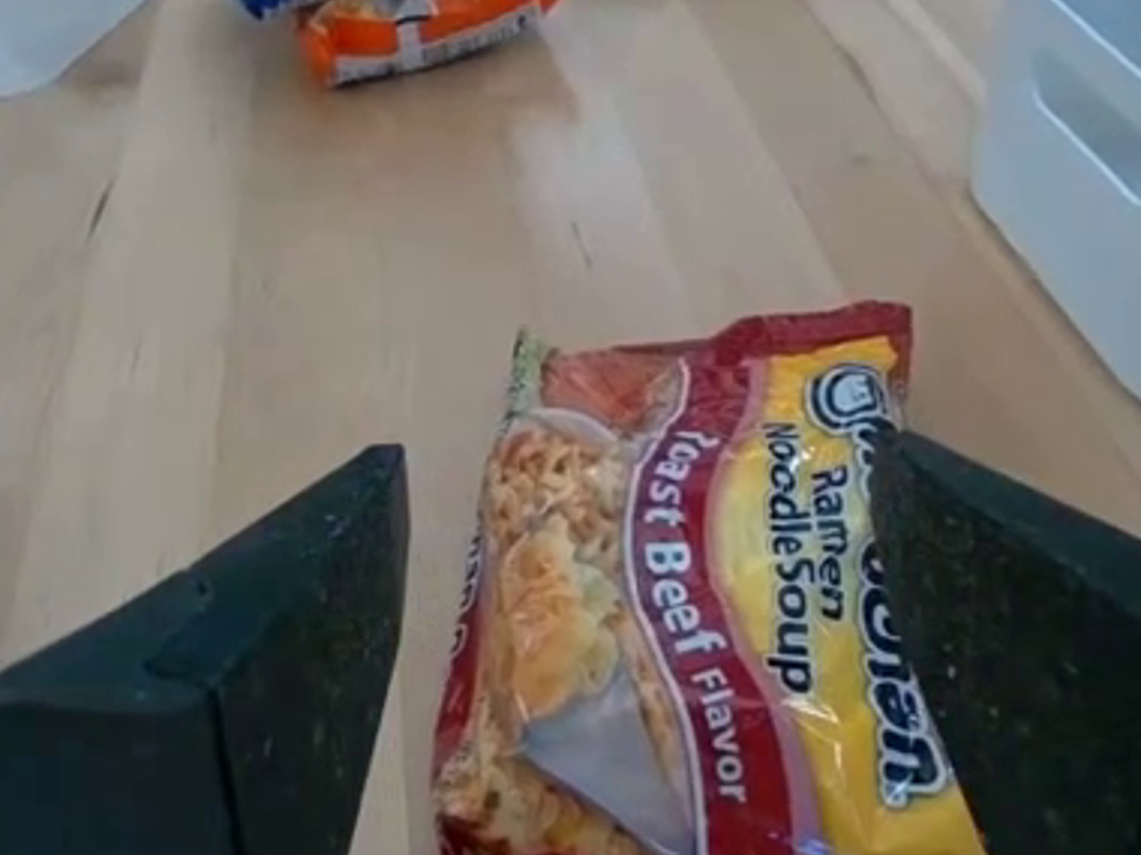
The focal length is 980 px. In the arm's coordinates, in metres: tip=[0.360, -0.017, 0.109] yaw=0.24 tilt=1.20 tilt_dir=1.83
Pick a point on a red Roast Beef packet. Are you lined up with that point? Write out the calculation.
Red Roast Beef packet: at (689, 580)
Where the gripper would land if lowered straight down: (633, 815)
Offset right in the image ≈ 0.014 m
Offset up in the image ≈ 0.043 m
Image right, in the arm's axes = (cos(yaw), sin(yaw)) = (cos(0.24), sin(0.24)) = (0.971, 0.238)
Image up, in the arm's axes = (-sin(yaw), cos(yaw)) = (-0.238, 0.971)
Move = offset right * image right + offset up * image up = 0.014 * (0.971, 0.238) + 0.043 * (-0.238, 0.971) = (0.003, 0.045) m
New position = tip + move = (0.360, -0.017) + (0.003, 0.045) = (0.363, 0.028) m
Length of the move = sqrt(0.003^2 + 0.045^2) = 0.045 m
Lined up (within 0.02 m)? 0.045 >= 0.02, so no
